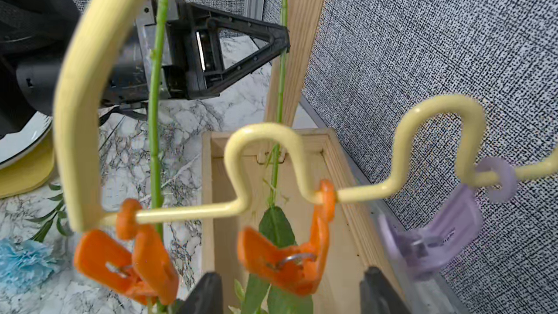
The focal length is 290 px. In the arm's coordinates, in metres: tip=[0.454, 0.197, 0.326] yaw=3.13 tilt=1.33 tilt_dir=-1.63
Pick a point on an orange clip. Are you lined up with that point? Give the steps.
Orange clip: at (148, 265)
Spot straight below the gripper: below the image
Offset right in the image ≈ -0.054 m
Offset up in the image ≈ 0.013 m
Image right, in the arm's axes = (cos(yaw), sin(yaw)) = (cos(3.13), sin(3.13)) = (-1.000, 0.012)
Image up, in the arm's axes = (-sin(yaw), cos(yaw)) = (-0.012, -1.000)
Move = offset right × image right + offset up × image up = -0.054 × (-1.000, 0.012) + 0.013 × (-0.012, -1.000) = (0.054, -0.014) m
Target = tip + move = (0.454, 0.197) + (0.054, -0.014) = (0.508, 0.183) m
Distance to move = √(0.054² + (-0.014)²) = 0.056 m
Lined up (within 0.02 m)? 0.056 ≥ 0.02, so no
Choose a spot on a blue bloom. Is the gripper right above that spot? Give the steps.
Blue bloom: at (22, 264)
Spot straight below the gripper: below the image
Offset right in the image ≈ -0.255 m
Offset up in the image ≈ 0.112 m
Image right, in the arm's axes = (cos(yaw), sin(yaw)) = (cos(3.13), sin(3.13)) = (-1.000, 0.012)
Image up, in the arm's axes = (-sin(yaw), cos(yaw)) = (-0.012, -1.000)
Move = offset right × image right + offset up × image up = -0.255 × (-1.000, 0.012) + 0.112 × (-0.012, -1.000) = (0.254, -0.115) m
Target = tip + move = (0.454, 0.197) + (0.254, -0.115) = (0.708, 0.082) m
Distance to move = √(0.254² + (-0.115)²) = 0.279 m
Lined up (within 0.02 m)? 0.279 ≥ 0.02, so no
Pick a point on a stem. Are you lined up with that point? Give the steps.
Stem: at (284, 13)
Spot straight below the gripper: below the image
Offset right in the image ≈ -0.006 m
Offset up in the image ≈ 0.301 m
Image right, in the arm's axes = (cos(yaw), sin(yaw)) = (cos(3.13), sin(3.13)) = (-1.000, 0.012)
Image up, in the arm's axes = (-sin(yaw), cos(yaw)) = (-0.012, -1.000)
Move = offset right × image right + offset up × image up = -0.006 × (-1.000, 0.012) + 0.301 × (-0.012, -1.000) = (0.002, -0.301) m
Target = tip + move = (0.454, 0.197) + (0.002, -0.301) = (0.456, -0.104) m
Distance to move = √(0.002² + (-0.301)²) = 0.301 m
Lined up (within 0.02 m)? 0.301 ≥ 0.02, so no
